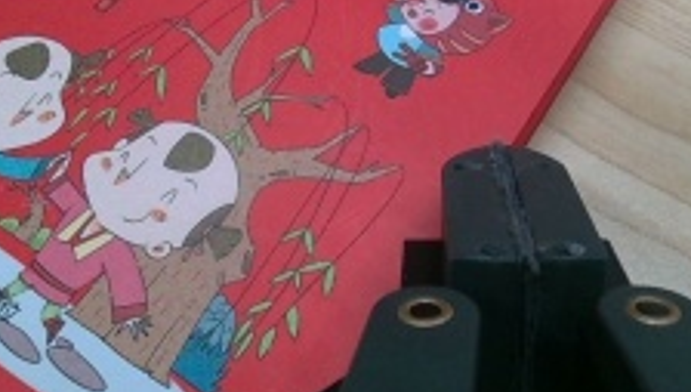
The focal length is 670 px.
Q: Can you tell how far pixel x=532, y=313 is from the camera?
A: 6.7 centimetres.
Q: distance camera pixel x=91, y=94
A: 11.0 centimetres.
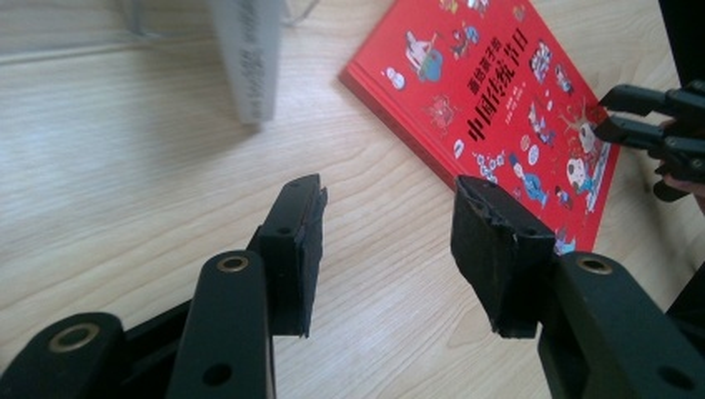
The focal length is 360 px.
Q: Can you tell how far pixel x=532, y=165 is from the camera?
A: 26.3 centimetres.
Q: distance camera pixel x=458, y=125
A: 22.7 centimetres.
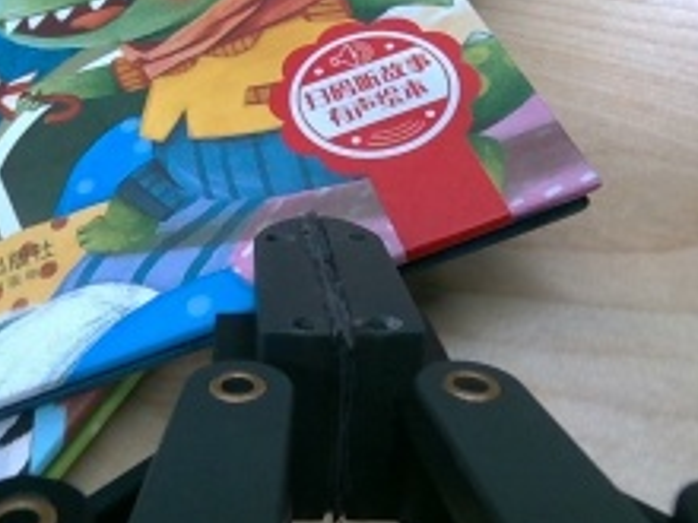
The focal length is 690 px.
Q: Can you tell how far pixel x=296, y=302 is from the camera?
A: 7.9 centimetres.
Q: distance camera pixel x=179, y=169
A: 11.7 centimetres.
